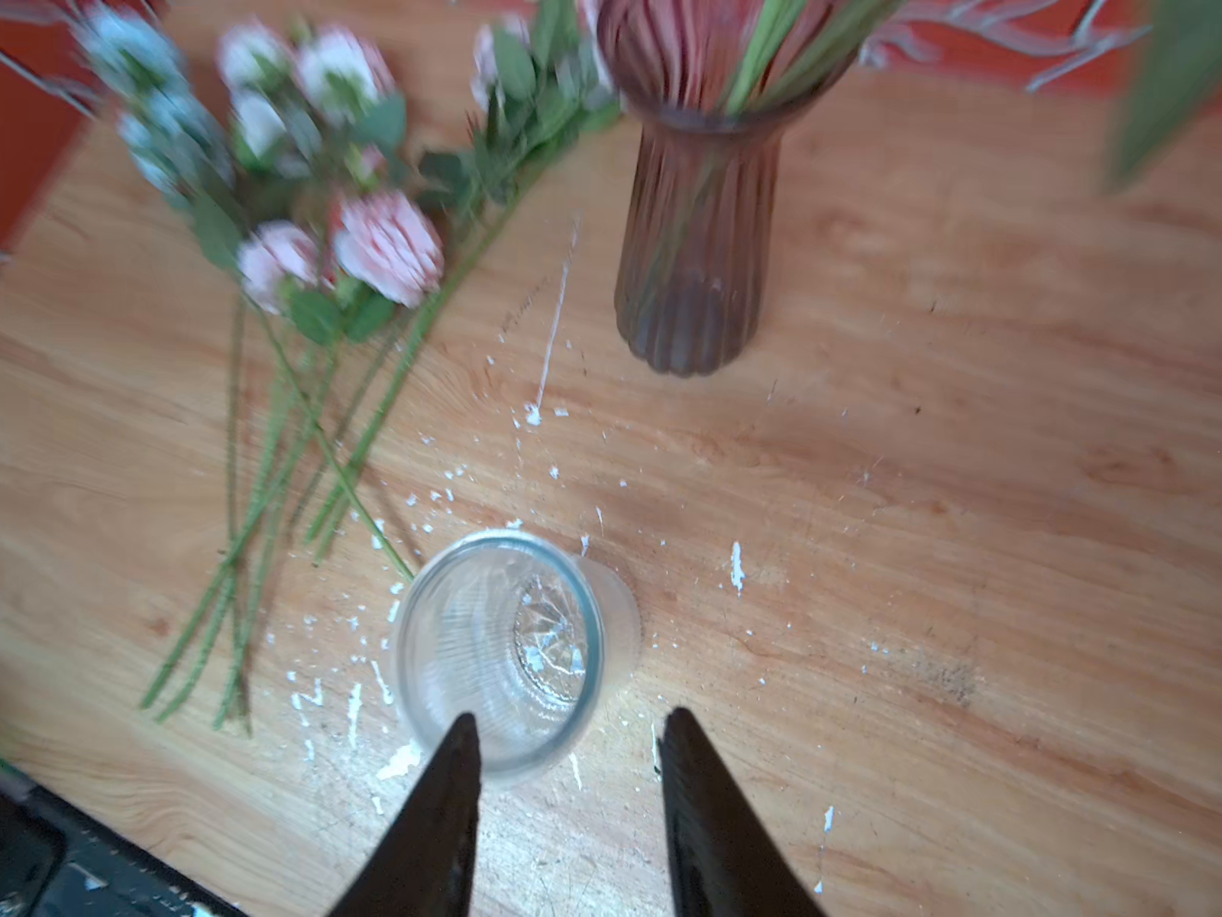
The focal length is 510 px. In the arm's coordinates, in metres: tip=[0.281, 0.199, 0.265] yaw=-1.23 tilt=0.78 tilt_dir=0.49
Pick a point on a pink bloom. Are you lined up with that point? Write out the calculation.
Pink bloom: pixel (389, 253)
Going straight down, the gripper lands at: (596, 691)
Offset right in the picture: about -0.154 m
Offset up in the picture: about 0.250 m
Picture right, in the arm's axes = (cos(yaw), sin(yaw)) = (cos(-1.23), sin(-1.23)) = (0.334, -0.942)
Picture up, in the arm's axes = (-sin(yaw), cos(yaw)) = (0.942, 0.334)
Move = offset right * picture right + offset up * picture up = -0.154 * (0.334, -0.942) + 0.250 * (0.942, 0.334) = (0.184, 0.229) m
New position = tip + move = (0.281, 0.199) + (0.184, 0.229) = (0.465, 0.428) m
Length of the move = sqrt(0.184^2 + 0.229^2) = 0.294 m
Lined up (within 0.02 m)? 0.294 >= 0.02, so no
